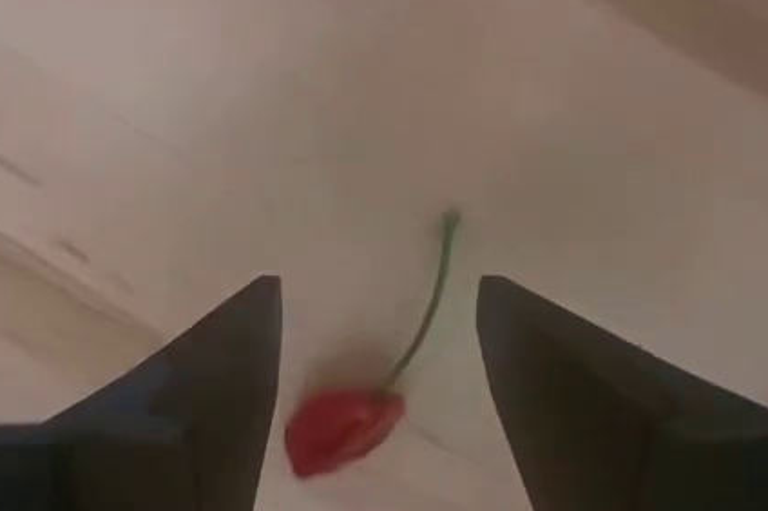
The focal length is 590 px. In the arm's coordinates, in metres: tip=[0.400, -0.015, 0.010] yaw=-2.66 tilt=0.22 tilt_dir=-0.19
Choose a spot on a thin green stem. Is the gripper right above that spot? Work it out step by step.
Thin green stem: at (451, 218)
Where the gripper would land: (396, 258)
Offset right in the image ≈ 0.012 m
Offset up in the image ≈ 0.010 m
Image right, in the arm's axes = (cos(yaw), sin(yaw)) = (cos(-2.66), sin(-2.66)) = (-0.886, -0.463)
Image up, in the arm's axes = (-sin(yaw), cos(yaw)) = (0.463, -0.886)
Move = offset right × image right + offset up × image up = 0.012 × (-0.886, -0.463) + 0.010 × (0.463, -0.886) = (-0.006, -0.014) m
New position = tip + move = (0.400, -0.015) + (-0.006, -0.014) = (0.394, -0.029) m
Distance to move = √((-0.006)² + (-0.014)²) = 0.015 m
Lined up (within 0.02 m)? 0.015 < 0.02, so yes
